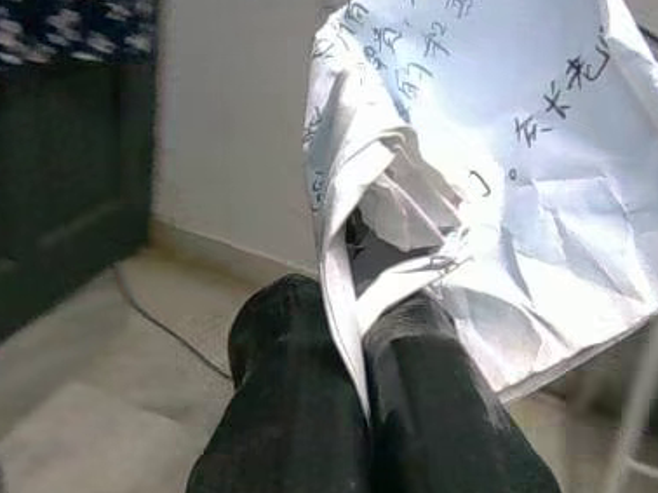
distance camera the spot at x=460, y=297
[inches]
4 inches

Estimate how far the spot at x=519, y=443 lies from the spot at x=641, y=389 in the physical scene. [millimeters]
1072 millimeters

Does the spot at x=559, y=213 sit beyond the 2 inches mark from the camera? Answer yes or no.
Yes

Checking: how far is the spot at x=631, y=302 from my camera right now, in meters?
0.11 meters

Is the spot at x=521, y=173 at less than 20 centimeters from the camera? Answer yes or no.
Yes

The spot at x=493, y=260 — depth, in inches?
4 inches

